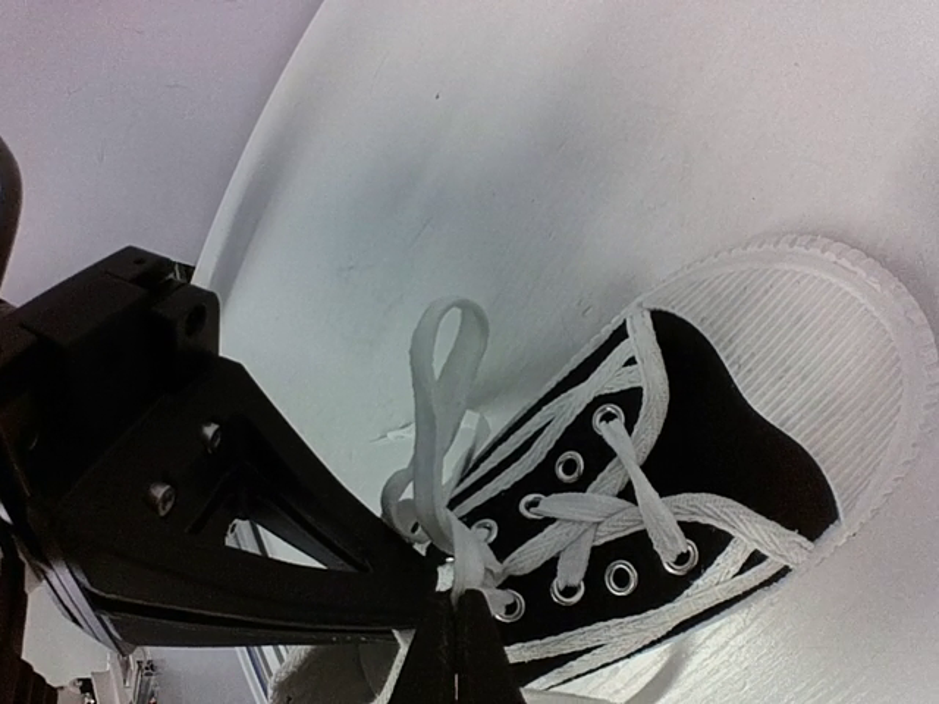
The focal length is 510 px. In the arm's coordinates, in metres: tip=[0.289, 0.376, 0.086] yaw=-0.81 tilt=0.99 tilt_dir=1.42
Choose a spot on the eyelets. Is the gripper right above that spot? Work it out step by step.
Eyelets: pixel (568, 590)
Going straight down, the gripper lands at: (552, 581)
Gap right in the image ≈ 0.004 m
Gap up in the image ≈ -0.002 m
Image right, in the arm's axes = (cos(yaw), sin(yaw)) = (cos(-0.81), sin(-0.81)) = (0.689, -0.724)
Image up, in the arm's axes = (-sin(yaw), cos(yaw)) = (0.724, 0.689)
Move = gap right · image right + gap up · image up = 0.004 · (0.689, -0.724) + (-0.002) · (0.724, 0.689) = (0.001, -0.004) m
New position = tip + move = (0.289, 0.376) + (0.001, -0.004) = (0.290, 0.372) m
Distance to move = √(0.001² + (-0.004)²) = 0.004 m
Lined up (within 0.02 m)? 0.004 < 0.02, so yes
